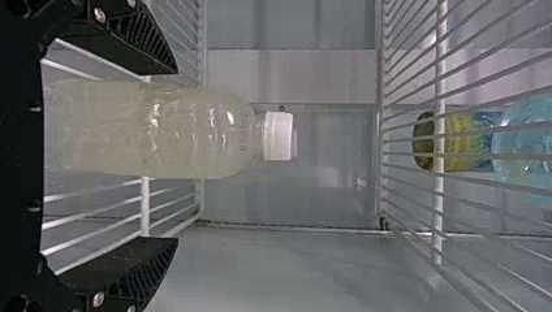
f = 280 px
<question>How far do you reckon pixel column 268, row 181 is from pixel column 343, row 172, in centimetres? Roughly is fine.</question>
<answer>12 centimetres</answer>
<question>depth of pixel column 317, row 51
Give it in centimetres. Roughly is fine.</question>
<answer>Maybe 43 centimetres.</answer>
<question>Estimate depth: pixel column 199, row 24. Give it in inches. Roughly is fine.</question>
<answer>It's about 17 inches away.</answer>
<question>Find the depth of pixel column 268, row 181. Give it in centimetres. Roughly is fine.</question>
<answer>Around 46 centimetres.</answer>
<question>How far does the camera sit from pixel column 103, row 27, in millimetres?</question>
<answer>Around 118 millimetres.</answer>
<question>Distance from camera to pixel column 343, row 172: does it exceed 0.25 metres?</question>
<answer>Yep</answer>
